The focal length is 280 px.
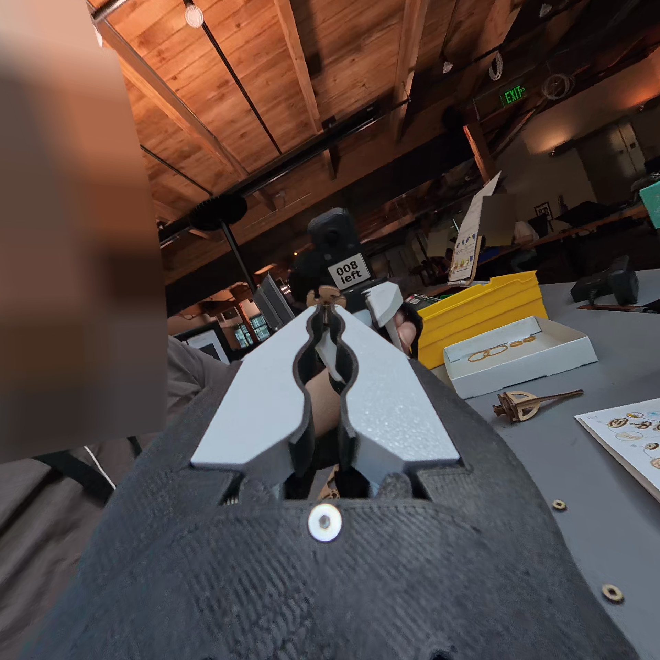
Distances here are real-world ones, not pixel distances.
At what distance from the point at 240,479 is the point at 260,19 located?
141.53 inches

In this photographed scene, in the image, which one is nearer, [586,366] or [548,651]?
[548,651]

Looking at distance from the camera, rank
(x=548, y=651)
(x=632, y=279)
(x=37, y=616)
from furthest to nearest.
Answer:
(x=632, y=279) > (x=37, y=616) > (x=548, y=651)

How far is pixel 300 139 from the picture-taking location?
4.07 m

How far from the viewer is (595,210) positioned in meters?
1.90

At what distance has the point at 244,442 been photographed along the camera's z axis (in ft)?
0.22

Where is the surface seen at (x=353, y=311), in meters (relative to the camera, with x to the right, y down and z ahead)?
(0.023, -0.018, 0.270)

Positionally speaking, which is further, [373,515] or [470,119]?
[470,119]

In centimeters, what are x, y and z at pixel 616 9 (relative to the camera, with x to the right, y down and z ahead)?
(386.8, -432.3, 373.9)

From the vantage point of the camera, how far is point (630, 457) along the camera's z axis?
191mm

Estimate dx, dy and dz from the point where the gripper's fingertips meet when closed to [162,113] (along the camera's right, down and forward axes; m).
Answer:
(-1.685, -2.164, 2.629)

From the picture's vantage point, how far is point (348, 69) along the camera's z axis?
326.6cm

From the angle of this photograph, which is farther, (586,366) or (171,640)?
(586,366)

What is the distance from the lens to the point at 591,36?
13.354ft

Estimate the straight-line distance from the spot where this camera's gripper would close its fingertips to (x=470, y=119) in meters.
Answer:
6.19

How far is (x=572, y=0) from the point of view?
10.838 feet

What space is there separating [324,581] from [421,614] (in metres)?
0.01

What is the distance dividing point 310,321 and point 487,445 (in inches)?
2.96

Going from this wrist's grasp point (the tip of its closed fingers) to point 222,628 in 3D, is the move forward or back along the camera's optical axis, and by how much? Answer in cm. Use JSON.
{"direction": "back", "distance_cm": 11.4}

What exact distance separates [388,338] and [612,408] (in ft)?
0.77

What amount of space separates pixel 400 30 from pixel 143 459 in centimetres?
460.5

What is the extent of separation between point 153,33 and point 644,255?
14.014 feet

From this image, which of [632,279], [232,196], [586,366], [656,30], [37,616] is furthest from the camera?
[656,30]

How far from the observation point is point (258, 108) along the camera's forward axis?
323.0cm

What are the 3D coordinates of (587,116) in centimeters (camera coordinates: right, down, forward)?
(459.0, -380.5, 493.9)

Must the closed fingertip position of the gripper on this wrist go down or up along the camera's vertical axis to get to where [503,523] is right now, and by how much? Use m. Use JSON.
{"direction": "down", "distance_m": 0.050}

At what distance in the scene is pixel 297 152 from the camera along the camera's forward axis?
370.0 centimetres
